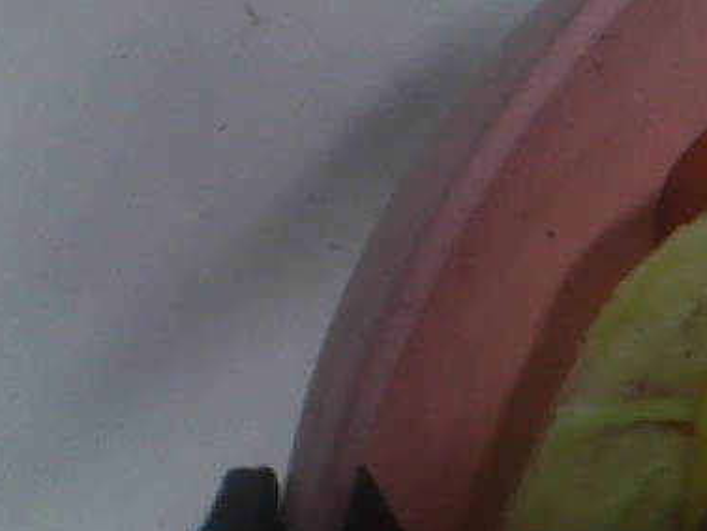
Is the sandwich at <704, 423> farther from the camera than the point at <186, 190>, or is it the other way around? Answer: the point at <186, 190>
